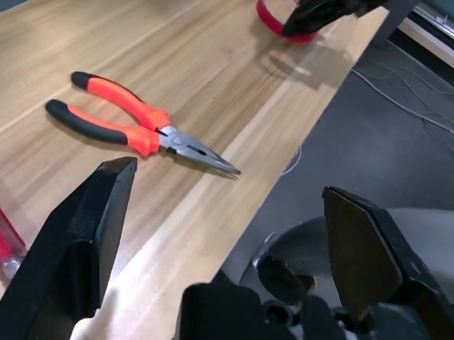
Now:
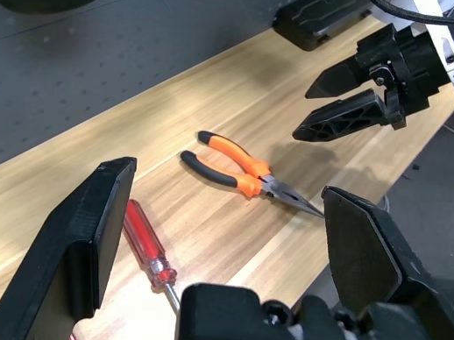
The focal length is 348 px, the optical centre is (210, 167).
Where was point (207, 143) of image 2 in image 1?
[85, 88]
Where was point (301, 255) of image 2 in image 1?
[213, 224]
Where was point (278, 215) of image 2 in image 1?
[183, 176]
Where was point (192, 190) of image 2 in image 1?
[66, 153]
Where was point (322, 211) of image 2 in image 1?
[236, 166]
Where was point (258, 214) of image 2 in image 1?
[157, 177]
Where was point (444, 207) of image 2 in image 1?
[349, 145]
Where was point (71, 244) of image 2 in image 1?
on the gripper
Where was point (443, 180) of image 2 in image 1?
[347, 119]
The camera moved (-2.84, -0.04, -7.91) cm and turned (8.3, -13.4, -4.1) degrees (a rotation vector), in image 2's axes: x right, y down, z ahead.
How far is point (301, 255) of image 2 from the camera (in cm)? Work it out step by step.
In image 1: (213, 224)
Lens distortion: small
With the camera's turn undone = (213, 224) rotated by (-8.3, 13.4, 4.1) degrees = (291, 283)
Shift in y = 283 − 255 = 28 px
Pixels from centre = 283 − 167 = 116 px
Depth = (focal length × move down − pixels from centre × move ahead) ÷ shift = (348 × (-0.04) − 116 × (-7.91)) ÷ 28 = (-13.92 − (-917.56)) ÷ 28 = 903.64 ÷ 28 = 32.3 cm
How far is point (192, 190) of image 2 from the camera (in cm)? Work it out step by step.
In image 1: (66, 153)
Lens distortion: small
With the camera's turn undone = (66, 153) rotated by (-8.3, 13.4, 4.1) degrees = (154, 196)
Shift in x = 154 − 192 = -38 px
Pixels from centre = 154 − 210 = -56 px
Depth = (focal length × move right − pixels from centre × move ahead) ÷ shift = (348 × (-2.84) − (-56) × (-7.91)) ÷ (-38) = (-988.32 − 442.96) ÷ (-38) = -1431.28 ÷ (-38) = 37.7 cm
